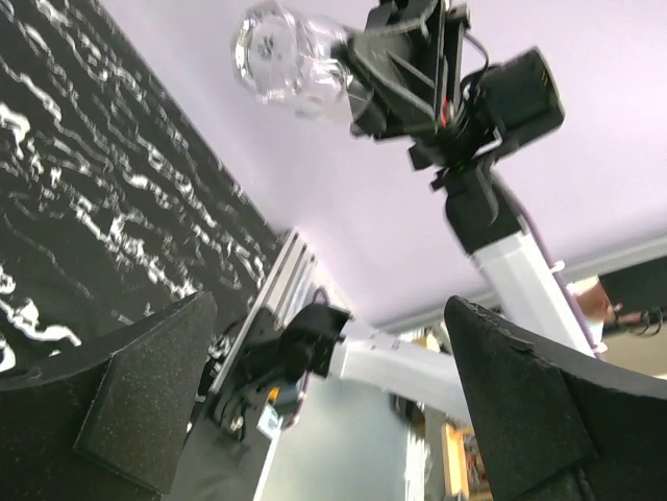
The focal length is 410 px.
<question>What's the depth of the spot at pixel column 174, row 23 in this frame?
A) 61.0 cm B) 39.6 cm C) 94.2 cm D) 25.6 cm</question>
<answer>A)</answer>
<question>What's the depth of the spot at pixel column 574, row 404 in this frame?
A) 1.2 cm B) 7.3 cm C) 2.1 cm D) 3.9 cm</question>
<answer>B)</answer>
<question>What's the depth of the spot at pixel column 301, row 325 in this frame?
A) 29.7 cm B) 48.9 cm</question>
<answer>B)</answer>
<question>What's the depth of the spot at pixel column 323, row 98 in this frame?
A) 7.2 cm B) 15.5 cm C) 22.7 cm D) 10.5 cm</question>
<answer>C)</answer>
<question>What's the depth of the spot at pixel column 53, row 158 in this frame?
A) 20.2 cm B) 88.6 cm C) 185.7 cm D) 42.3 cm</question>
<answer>D)</answer>
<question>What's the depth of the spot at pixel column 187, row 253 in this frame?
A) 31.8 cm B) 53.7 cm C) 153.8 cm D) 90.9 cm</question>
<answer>B)</answer>
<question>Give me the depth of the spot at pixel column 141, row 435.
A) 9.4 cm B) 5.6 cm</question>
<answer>A)</answer>
